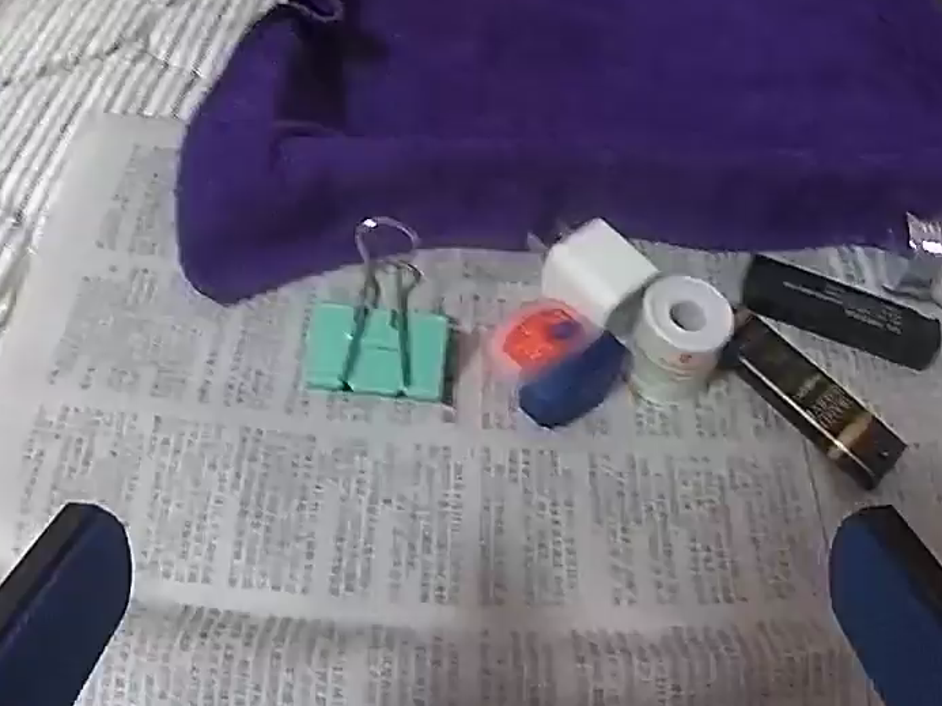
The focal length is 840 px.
If the green binder clip slides left in the image, does the sideways gap between it and the tape roll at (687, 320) get smaller? no
Would it be a mistake to describe the tape roll as being to the left of the green binder clip in this photo? yes
